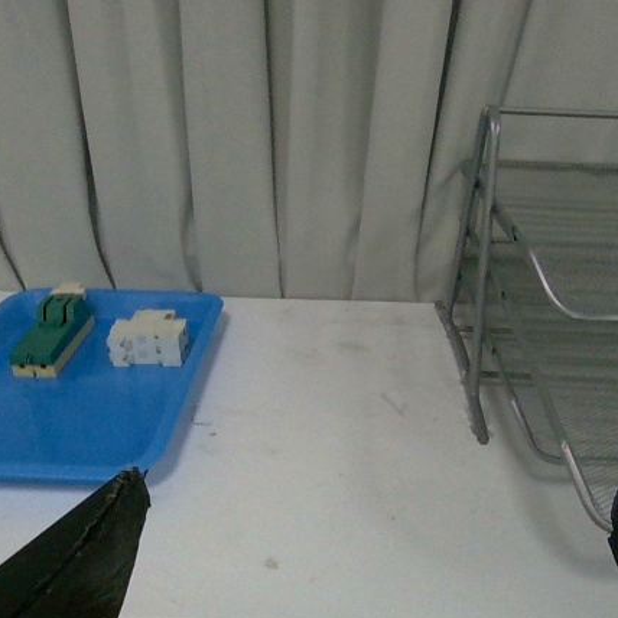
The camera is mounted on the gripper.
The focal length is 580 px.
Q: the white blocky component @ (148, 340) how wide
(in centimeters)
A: Around 8.1 centimeters.
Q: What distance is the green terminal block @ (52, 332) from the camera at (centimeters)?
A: Around 60.9 centimeters.
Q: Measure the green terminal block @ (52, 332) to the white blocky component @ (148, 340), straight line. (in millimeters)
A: Around 110 millimeters.
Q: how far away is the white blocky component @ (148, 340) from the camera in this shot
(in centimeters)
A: Around 58.8 centimeters.
